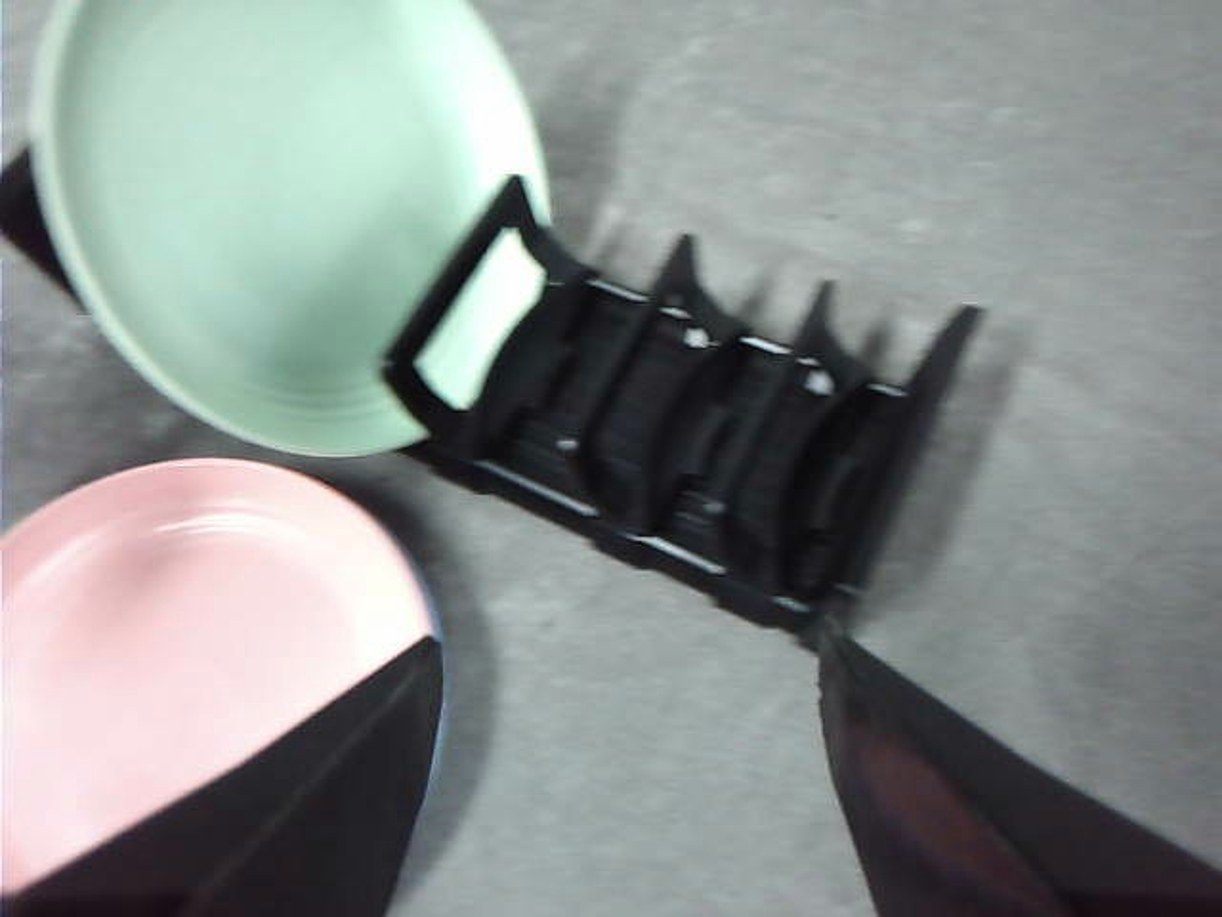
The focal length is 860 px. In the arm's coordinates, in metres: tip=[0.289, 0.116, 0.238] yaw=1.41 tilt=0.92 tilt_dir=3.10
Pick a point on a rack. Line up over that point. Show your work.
Rack: pixel (707, 449)
Going straight down, the gripper lands at: (710, 849)
Offset right in the image: about 0.007 m
Offset up in the image: about 0.147 m
Image right, in the arm's axes = (cos(yaw), sin(yaw)) = (cos(1.41), sin(1.41)) = (0.160, 0.987)
Image up, in the arm's axes = (-sin(yaw), cos(yaw)) = (-0.987, 0.160)
Move = offset right * image right + offset up * image up = 0.007 * (0.160, 0.987) + 0.147 * (-0.987, 0.160) = (-0.144, 0.030) m
New position = tip + move = (0.289, 0.116) + (-0.144, 0.030) = (0.145, 0.146) m
Distance to move = sqrt((-0.144)^2 + 0.030^2) = 0.147 m
Lined up before the move (within 0.02 m)? 0.147 >= 0.02, so no
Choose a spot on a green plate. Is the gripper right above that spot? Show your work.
Green plate: pixel (251, 213)
Going straight down, the gripper lands at: (710, 849)
Offset right in the image: about -0.154 m
Offset up in the image: about 0.202 m
Image right, in the arm's axes = (cos(yaw), sin(yaw)) = (cos(1.41), sin(1.41)) = (0.160, 0.987)
Image up, in the arm's axes = (-sin(yaw), cos(yaw)) = (-0.987, 0.160)
Move = offset right * image right + offset up * image up = -0.154 * (0.160, 0.987) + 0.202 * (-0.987, 0.160) = (-0.224, -0.120) m
New position = tip + move = (0.289, 0.116) + (-0.224, -0.120) = (0.065, -0.004) m
Distance to move = sqrt((-0.224)^2 + (-0.120)^2) = 0.254 m
Lined up (within 0.02 m)? 0.254 >= 0.02, so no
